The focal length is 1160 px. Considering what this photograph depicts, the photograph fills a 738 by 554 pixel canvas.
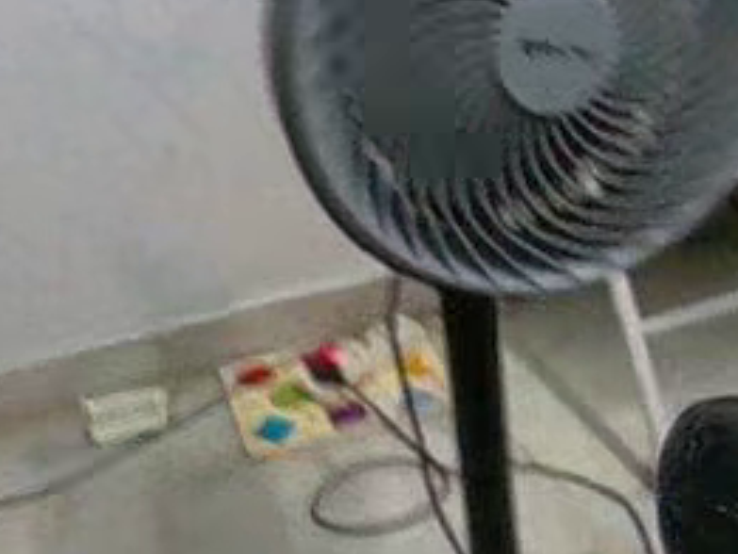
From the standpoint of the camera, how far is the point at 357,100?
0.567 m

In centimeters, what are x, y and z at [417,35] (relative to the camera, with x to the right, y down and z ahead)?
(2.1, -11.5, 56.4)

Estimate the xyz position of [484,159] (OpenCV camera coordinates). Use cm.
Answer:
(5.7, -5.8, 59.4)

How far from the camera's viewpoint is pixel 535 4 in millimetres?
567

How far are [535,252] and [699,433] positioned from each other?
0.519 m

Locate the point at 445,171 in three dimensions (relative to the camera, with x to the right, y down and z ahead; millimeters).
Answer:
(37, -52, 592)

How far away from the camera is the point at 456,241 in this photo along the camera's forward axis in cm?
60.3

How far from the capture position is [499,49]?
570mm

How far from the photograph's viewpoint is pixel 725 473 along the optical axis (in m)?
0.096

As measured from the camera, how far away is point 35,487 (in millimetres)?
1322

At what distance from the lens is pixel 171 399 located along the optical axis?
1.429m

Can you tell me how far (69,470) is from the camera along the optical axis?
4.396 feet

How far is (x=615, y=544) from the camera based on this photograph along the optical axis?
1.169 meters
